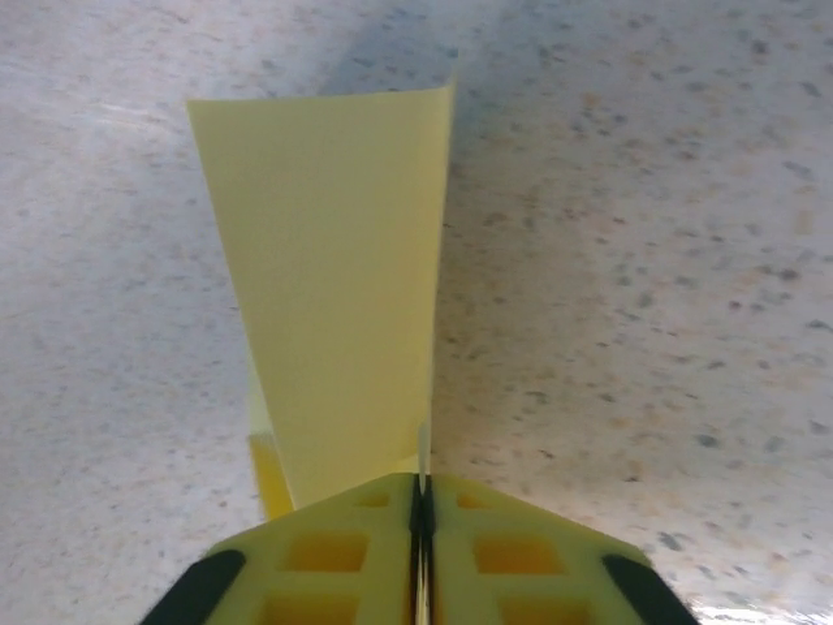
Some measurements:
1. vertical gripper-frame offset to the paper at pixel 328,185?
A) 3.7cm up
B) 3.7cm down
A
2. Which side of the fingers is the paper at pixel 328,185 on, and how far over?
A) 3.0cm to the left
B) 3.0cm to the right
A
3. How far in front of the end effector tip, along its axis, is the paper at pixel 328,185?
A) 4.9cm
B) 8.7cm
C) 2.8cm
B
